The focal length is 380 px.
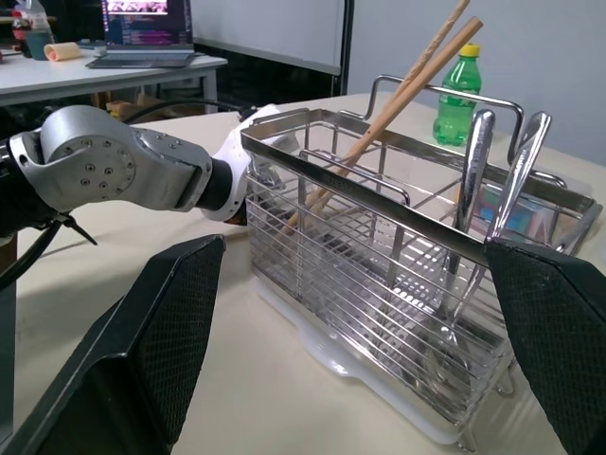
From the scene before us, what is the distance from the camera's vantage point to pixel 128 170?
270 mm

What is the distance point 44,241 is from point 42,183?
0.070m

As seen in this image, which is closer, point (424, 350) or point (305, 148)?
point (424, 350)

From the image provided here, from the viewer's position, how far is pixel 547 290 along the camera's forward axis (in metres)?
0.073

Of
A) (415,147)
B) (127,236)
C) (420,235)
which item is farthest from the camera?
(127,236)

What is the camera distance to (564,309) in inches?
2.69

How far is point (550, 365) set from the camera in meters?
0.072

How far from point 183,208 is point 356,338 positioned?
178 millimetres

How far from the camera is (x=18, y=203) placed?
24.5 cm

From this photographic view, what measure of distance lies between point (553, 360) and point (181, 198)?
28.8 centimetres

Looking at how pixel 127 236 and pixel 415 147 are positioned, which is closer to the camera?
pixel 415 147

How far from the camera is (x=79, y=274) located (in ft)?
1.096

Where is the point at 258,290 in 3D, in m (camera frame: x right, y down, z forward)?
(-0.035, 0.055, 0.326)

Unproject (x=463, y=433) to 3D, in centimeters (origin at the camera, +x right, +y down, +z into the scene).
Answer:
(10.1, 12.7, 22.8)

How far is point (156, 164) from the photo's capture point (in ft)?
0.916

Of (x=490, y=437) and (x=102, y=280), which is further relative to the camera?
(x=102, y=280)

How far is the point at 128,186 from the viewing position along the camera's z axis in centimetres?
27.8

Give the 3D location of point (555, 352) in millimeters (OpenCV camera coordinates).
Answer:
(49, 24, 71)

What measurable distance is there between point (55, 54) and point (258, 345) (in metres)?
1.402

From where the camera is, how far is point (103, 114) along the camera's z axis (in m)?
0.264

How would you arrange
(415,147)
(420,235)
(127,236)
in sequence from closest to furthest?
(420,235)
(415,147)
(127,236)

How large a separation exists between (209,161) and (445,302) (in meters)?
0.219

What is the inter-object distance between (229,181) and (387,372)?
0.204 m
